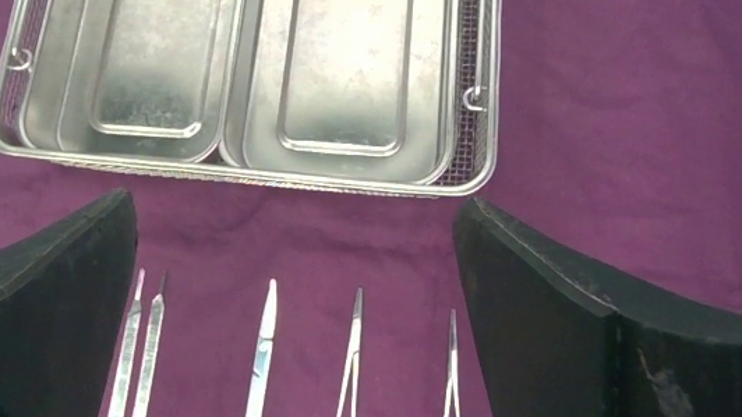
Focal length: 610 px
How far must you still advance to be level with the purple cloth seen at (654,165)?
17.3 centimetres
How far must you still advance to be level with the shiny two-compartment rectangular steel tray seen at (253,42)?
28.0 centimetres
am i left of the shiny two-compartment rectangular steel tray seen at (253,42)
no
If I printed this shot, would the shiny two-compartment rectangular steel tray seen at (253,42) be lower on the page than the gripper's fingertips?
no
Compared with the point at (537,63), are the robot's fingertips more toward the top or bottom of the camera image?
bottom
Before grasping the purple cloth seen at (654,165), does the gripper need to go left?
no
